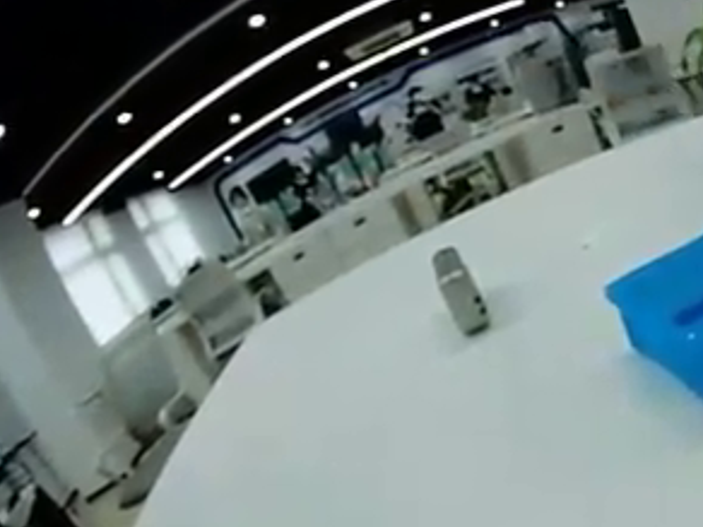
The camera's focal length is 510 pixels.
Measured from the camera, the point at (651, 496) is 0.204 metres away.
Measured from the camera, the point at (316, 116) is 5.055 metres away.
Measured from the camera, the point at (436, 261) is 0.563 metres away.
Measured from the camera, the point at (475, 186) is 4.750 metres away.
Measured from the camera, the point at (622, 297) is 0.304 metres away.
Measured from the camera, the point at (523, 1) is 4.351 metres away.
